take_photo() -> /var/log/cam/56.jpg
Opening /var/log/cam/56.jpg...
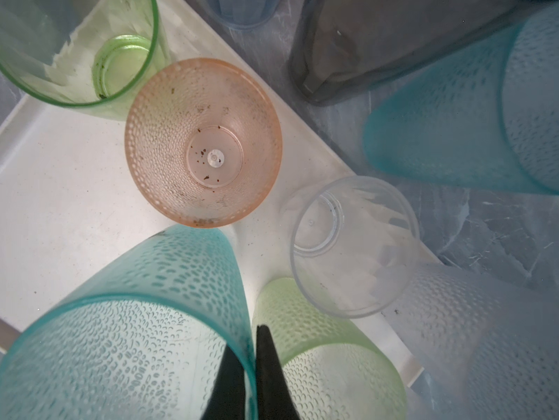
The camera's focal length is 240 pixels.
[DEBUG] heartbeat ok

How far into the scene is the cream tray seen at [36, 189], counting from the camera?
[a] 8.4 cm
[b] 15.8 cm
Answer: [b] 15.8 cm
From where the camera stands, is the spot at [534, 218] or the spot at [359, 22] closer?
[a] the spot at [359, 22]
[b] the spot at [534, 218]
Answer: [a] the spot at [359, 22]
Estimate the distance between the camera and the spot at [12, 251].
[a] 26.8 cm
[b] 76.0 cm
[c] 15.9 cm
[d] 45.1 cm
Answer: [c] 15.9 cm
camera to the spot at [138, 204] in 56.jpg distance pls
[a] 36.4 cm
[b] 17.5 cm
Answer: [b] 17.5 cm
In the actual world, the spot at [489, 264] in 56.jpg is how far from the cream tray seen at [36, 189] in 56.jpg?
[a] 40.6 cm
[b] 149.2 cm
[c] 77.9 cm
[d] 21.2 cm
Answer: [a] 40.6 cm
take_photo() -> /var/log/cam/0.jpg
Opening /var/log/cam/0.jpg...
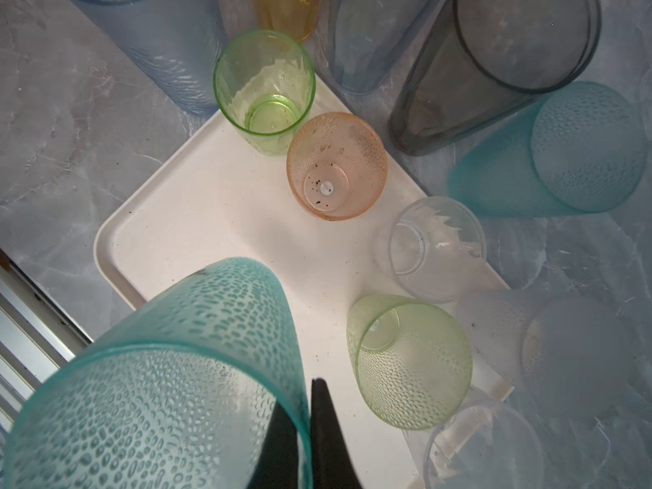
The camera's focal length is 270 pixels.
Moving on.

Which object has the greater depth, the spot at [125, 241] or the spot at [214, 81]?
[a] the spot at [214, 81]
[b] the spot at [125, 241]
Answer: [b] the spot at [125, 241]
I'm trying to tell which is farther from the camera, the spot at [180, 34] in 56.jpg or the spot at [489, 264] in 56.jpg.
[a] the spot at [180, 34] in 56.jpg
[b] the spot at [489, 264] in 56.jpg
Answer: [b] the spot at [489, 264] in 56.jpg
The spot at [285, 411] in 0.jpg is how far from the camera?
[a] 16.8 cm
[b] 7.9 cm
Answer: [b] 7.9 cm
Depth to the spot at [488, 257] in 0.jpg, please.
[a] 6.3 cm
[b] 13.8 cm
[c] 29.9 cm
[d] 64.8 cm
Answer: [c] 29.9 cm
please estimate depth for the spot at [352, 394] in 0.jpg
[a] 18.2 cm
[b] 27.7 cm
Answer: [b] 27.7 cm
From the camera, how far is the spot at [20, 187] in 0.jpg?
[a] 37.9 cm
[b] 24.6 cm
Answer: [b] 24.6 cm
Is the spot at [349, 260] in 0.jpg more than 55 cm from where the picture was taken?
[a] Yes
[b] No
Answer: [b] No
